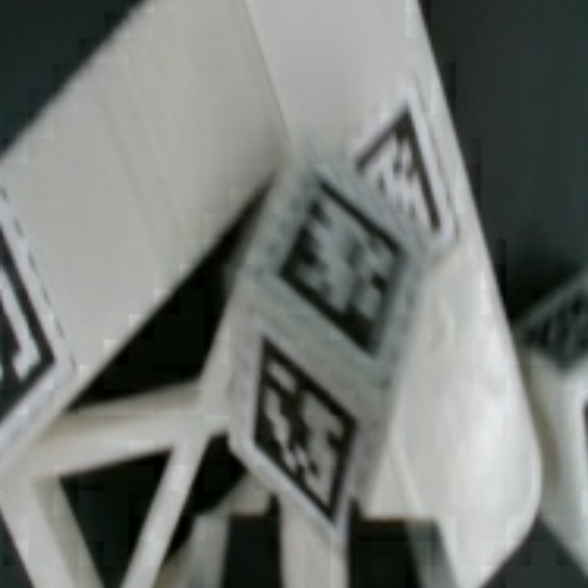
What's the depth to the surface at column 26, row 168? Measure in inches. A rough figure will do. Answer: 4 inches.
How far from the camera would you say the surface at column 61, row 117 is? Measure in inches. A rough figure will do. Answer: 4 inches.
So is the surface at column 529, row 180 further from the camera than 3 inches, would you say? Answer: Yes.
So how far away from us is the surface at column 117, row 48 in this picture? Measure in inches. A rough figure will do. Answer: 4 inches.
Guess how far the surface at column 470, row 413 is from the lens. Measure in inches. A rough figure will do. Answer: 5 inches.
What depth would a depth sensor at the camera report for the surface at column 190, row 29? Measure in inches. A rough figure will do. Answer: 4 inches.
